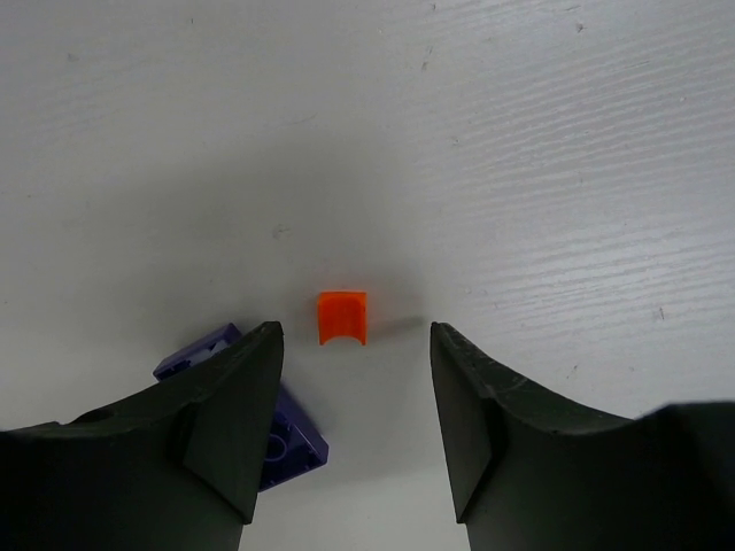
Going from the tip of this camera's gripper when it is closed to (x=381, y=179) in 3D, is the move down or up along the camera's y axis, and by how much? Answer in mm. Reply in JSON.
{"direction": "up", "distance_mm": 48}

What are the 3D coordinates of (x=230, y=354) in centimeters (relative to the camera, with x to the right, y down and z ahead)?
(-3.5, 1.8, 11.1)

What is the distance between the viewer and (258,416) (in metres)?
0.120

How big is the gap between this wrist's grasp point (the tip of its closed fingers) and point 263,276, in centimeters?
3.5

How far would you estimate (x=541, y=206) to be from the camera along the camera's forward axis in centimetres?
14.0

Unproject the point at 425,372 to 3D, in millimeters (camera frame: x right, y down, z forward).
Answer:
(20, 33, 165)

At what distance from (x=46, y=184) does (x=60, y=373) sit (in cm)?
7.3

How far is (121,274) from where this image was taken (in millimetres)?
152

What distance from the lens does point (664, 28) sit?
0.396 feet

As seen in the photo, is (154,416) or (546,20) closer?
(154,416)

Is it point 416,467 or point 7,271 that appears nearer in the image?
point 7,271

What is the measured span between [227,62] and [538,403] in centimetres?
11.9

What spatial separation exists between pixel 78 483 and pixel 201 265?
10.5cm

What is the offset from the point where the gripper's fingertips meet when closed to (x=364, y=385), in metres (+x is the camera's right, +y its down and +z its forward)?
(0.004, 0.022, 0.018)

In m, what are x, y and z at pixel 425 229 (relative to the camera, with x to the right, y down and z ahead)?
(0.017, -0.017, 0.144)

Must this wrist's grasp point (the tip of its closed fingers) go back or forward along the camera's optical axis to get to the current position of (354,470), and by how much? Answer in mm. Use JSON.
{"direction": "forward", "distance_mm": 35}

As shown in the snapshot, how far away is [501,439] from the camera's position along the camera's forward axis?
6.8 cm

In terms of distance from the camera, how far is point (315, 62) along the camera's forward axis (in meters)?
0.126

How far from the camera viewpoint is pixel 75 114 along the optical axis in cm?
13.3

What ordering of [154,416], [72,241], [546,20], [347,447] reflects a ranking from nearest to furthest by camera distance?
[154,416] < [546,20] < [72,241] < [347,447]

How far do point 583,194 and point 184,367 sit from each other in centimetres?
14.2

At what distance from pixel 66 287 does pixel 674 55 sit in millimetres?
203

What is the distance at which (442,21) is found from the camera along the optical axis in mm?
121

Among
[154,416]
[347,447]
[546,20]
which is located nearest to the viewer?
[154,416]

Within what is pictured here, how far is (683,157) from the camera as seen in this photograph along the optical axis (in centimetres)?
13.4

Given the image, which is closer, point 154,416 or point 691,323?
point 154,416

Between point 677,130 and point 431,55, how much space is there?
76 millimetres
